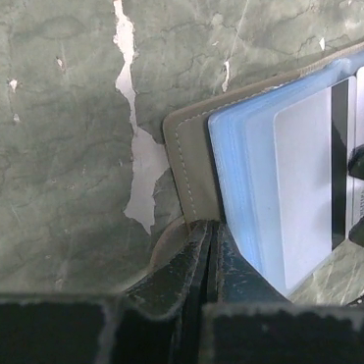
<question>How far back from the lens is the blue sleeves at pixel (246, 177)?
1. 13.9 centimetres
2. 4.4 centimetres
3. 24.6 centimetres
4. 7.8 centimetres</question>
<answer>1</answer>
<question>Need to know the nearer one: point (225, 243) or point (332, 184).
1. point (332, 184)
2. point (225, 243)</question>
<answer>2</answer>
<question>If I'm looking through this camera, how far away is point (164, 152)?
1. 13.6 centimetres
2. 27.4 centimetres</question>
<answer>1</answer>
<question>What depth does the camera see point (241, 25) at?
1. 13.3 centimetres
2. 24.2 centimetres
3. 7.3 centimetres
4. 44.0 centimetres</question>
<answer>1</answer>
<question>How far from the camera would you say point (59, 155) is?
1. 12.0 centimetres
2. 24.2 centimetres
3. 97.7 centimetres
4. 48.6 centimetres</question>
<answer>1</answer>
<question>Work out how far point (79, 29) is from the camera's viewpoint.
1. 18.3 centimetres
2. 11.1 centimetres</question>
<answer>2</answer>
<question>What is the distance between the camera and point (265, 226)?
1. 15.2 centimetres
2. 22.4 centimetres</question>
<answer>1</answer>
